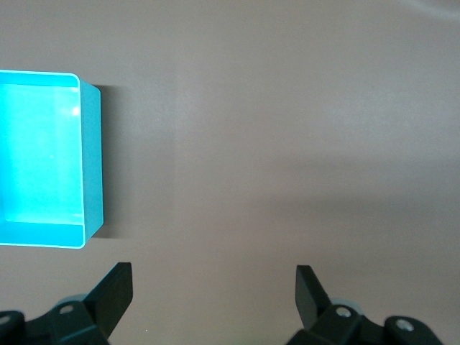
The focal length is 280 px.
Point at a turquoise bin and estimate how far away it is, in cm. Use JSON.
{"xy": [50, 111], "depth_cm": 58.6}
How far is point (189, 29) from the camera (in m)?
0.562
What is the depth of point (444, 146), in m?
0.599
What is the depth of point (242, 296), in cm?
65.1
